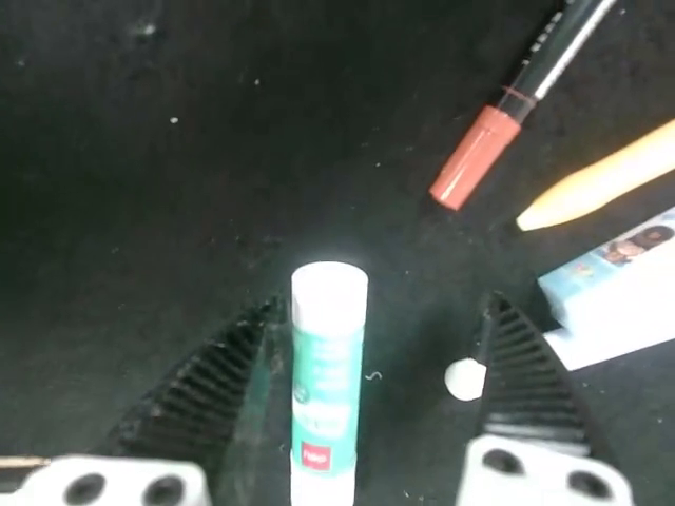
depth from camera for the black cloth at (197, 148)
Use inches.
4.7 in
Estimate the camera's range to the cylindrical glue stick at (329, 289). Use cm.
11.4 cm
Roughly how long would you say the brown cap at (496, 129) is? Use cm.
2.6 cm
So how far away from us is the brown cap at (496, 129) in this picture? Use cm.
11.7 cm
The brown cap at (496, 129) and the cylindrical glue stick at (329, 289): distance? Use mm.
56 mm
